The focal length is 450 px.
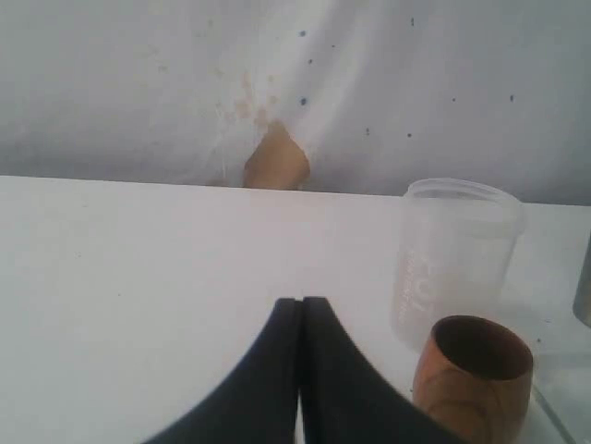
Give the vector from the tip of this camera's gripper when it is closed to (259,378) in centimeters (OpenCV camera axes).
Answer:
(-0.8, -0.2, -4.2)

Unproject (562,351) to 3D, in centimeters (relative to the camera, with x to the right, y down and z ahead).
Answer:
(25.0, 14.0, 42.8)

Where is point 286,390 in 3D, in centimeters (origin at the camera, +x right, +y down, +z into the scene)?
(-0.1, 3.1, 7.5)

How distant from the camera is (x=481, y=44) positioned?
0.710 metres

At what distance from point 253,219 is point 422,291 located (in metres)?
0.308

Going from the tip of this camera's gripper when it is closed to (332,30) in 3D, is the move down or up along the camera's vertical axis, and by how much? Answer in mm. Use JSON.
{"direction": "up", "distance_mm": 294}

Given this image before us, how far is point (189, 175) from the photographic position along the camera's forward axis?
789 mm

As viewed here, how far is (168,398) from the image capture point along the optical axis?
1.145ft

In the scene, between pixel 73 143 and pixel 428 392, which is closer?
pixel 428 392

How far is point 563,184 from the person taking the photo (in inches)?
31.92

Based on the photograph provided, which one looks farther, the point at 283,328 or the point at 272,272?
the point at 272,272

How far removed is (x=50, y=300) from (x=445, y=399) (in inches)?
14.46

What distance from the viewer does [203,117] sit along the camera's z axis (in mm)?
746

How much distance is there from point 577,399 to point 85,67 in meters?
0.739

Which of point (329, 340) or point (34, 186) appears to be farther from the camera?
point (34, 186)

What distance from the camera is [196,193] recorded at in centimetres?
71.6

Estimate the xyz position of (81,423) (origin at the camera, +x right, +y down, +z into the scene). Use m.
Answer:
(-0.150, 0.156, 0.324)

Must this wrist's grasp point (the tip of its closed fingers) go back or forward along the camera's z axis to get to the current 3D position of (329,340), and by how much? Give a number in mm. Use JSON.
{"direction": "back", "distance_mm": 28}

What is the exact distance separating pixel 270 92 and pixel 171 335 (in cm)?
44.2

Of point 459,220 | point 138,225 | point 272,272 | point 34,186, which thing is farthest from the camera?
point 34,186

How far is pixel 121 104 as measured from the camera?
73.0 centimetres

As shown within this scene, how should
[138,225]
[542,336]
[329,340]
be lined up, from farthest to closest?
[138,225]
[542,336]
[329,340]

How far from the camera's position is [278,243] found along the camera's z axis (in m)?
0.585

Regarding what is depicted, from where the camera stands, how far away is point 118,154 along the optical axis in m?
0.767

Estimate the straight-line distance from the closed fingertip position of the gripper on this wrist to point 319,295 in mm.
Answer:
370

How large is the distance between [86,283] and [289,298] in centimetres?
21.1

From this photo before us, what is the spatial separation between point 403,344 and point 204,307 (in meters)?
0.194
